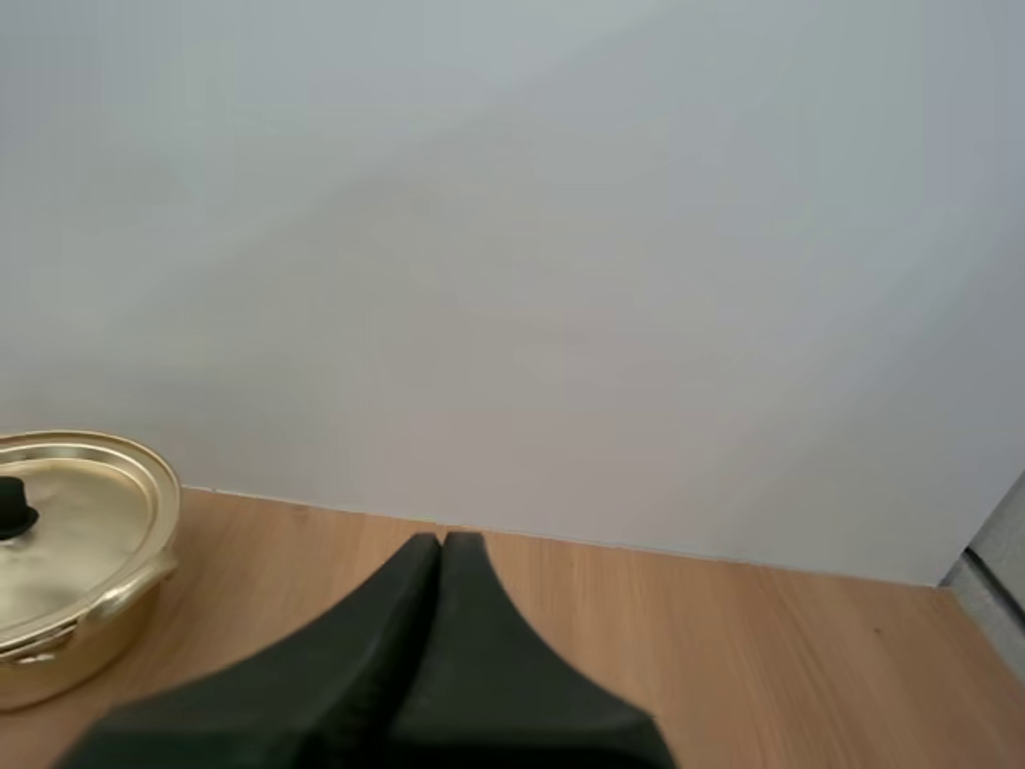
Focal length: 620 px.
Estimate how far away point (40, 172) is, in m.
0.36
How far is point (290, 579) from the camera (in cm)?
42.7
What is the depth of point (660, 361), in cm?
41.5
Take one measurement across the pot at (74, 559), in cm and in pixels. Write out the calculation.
True span ~ 15.0 cm
Edge pixels: (90, 433), (90, 680)
Span in pixels = 680 - 433 = 247 px
